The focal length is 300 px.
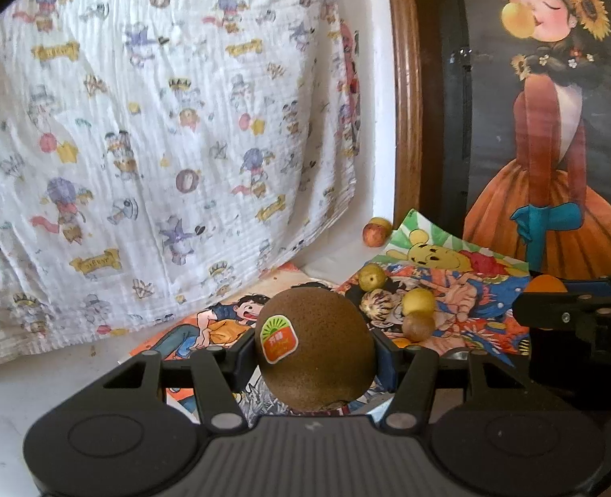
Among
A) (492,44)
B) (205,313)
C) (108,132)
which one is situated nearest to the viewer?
(108,132)

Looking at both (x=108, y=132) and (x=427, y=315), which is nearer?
(x=108, y=132)

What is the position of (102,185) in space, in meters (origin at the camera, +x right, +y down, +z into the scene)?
(-0.260, -0.084, 0.310)

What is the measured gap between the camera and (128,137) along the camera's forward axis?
12.61 inches

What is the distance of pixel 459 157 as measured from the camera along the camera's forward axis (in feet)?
2.79

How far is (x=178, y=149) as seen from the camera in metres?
0.37

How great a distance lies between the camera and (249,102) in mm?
438

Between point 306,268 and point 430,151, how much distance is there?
1.710ft

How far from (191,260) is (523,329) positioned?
0.56 metres

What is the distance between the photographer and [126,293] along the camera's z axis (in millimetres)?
361

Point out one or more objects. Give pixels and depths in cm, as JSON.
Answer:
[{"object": "cartoon posters", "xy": [472, 325], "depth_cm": 43.7}, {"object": "reddish fruit", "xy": [375, 234], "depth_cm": 76.1}, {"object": "kiwi", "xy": [315, 349], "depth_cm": 11.1}]

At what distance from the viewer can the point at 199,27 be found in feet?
1.11

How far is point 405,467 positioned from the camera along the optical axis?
43 millimetres

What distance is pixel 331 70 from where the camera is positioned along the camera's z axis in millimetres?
578

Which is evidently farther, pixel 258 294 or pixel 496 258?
pixel 496 258

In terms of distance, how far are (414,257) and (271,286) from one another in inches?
14.33

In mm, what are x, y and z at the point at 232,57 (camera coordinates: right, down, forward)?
(-118, -306, 397)

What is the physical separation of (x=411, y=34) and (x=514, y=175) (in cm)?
52.5
